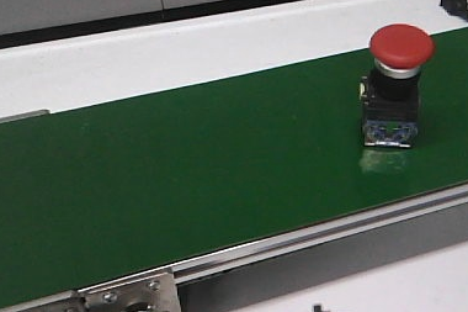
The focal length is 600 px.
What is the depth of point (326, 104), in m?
0.43
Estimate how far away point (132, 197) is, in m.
0.38
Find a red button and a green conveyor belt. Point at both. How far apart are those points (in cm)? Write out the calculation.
Red button: pixel (399, 45), depth ≈ 35.9 cm
Green conveyor belt: pixel (54, 202), depth ≈ 37.2 cm
Difference across the image ≈ 22.9 cm
Depth difference = 37.2 - 35.9 = 1.3 cm
Distance = √(difference across the image² + depth difference²) = √(22.9² + 1.3²) = 22.9 cm
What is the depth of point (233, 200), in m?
0.38
